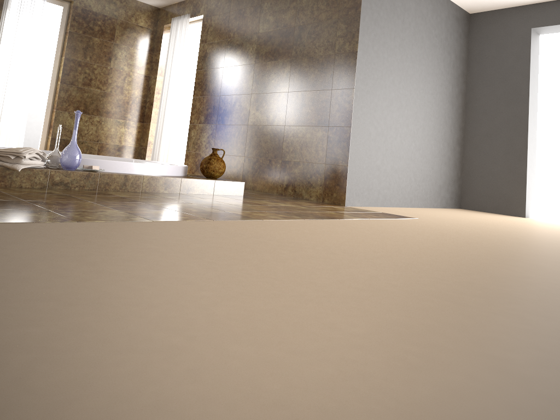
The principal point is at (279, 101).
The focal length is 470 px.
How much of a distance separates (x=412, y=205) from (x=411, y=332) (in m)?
4.29

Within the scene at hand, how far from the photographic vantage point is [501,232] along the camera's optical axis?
128 inches

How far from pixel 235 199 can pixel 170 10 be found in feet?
13.5

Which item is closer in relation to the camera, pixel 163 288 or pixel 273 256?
pixel 163 288

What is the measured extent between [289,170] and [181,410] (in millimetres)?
4222

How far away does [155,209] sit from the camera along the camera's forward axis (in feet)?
8.28

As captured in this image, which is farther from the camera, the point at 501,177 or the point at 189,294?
the point at 501,177

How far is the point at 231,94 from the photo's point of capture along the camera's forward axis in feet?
18.6

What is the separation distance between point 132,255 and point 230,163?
161 inches

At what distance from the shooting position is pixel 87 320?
0.83 metres

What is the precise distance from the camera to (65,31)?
6.39m

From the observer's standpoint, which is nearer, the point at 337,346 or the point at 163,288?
the point at 337,346

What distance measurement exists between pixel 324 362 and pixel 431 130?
4.90m

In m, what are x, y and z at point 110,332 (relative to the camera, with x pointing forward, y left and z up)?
(0.79, 0.28, -0.38)

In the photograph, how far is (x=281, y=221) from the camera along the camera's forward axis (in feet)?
8.46

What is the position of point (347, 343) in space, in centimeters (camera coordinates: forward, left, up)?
(85, -12, -43)

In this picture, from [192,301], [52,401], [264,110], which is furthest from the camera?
[264,110]

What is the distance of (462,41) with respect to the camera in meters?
5.98

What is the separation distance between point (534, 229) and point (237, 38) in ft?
12.2

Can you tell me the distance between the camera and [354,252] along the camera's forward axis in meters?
1.83

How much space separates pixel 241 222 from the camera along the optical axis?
236cm

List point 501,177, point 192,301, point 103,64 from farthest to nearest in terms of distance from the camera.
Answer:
1. point 103,64
2. point 501,177
3. point 192,301

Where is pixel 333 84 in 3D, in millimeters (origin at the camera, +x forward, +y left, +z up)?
(4546, -518, 162)
